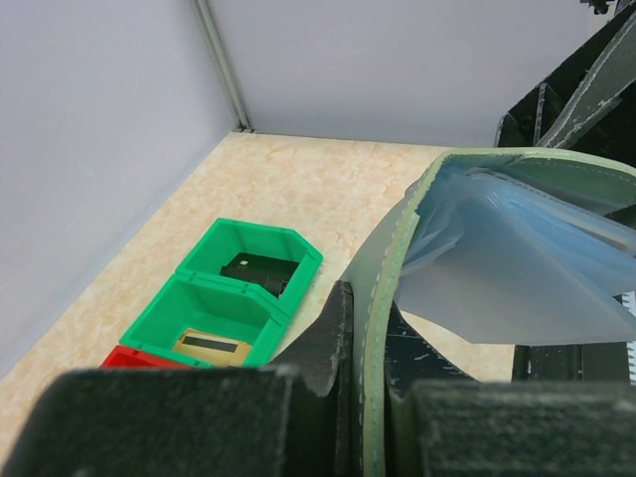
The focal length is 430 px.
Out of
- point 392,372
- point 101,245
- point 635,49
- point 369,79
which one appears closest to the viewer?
point 392,372

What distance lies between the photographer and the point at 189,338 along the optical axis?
0.641m

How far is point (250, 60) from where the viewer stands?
3.265 ft

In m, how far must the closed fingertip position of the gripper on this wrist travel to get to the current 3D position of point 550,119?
0.108

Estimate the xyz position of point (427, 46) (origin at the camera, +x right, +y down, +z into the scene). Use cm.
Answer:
(21.1, -37.0, 80.5)

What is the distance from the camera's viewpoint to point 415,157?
86.0 cm

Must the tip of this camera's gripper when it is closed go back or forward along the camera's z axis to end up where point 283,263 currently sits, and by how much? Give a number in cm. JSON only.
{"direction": "forward", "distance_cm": 55.3}

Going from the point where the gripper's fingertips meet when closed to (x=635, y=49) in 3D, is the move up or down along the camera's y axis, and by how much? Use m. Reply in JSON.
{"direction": "up", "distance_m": 0.085}

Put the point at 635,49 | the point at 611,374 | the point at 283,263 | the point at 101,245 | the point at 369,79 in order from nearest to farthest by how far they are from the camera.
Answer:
the point at 635,49 < the point at 611,374 < the point at 283,263 < the point at 101,245 < the point at 369,79

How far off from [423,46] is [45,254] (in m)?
0.756

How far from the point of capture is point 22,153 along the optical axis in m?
0.681

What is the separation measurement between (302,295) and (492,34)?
1.879 ft

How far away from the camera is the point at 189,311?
66.7 cm

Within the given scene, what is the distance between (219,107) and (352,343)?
1.048 meters

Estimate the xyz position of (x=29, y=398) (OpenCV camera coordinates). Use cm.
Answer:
(-40.4, 22.6, 64.5)

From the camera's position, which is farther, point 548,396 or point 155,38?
point 155,38

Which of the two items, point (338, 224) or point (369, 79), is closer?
point (338, 224)

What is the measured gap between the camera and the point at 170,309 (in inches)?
25.13

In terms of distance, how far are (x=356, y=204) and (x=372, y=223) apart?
2.40 inches

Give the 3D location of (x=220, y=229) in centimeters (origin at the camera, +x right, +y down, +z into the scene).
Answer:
(-15.3, -1.5, 70.3)

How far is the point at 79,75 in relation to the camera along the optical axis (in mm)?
738

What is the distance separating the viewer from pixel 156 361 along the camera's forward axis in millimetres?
545

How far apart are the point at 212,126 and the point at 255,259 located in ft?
1.528

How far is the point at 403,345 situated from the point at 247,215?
0.767 metres

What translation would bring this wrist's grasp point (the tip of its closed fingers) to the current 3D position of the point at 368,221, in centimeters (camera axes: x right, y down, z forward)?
(7.4, -5.0, 60.9)

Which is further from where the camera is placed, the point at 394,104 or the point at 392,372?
the point at 394,104

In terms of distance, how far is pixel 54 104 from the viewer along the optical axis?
711mm
